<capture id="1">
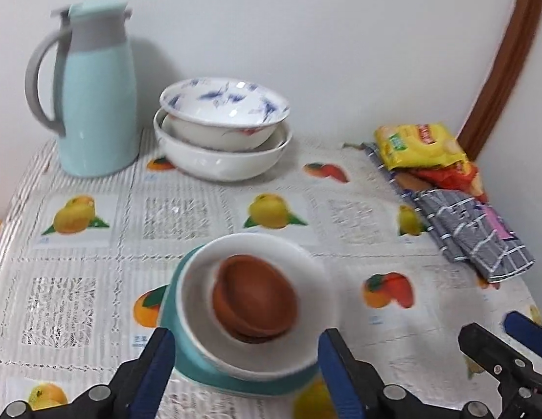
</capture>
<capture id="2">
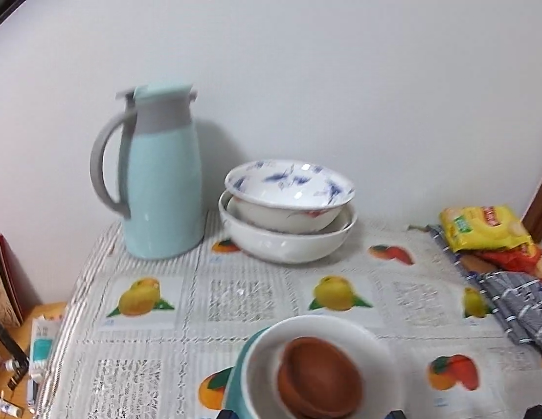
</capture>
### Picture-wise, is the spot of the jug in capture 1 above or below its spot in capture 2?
above

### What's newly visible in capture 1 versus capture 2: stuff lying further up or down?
down

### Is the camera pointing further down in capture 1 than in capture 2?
yes

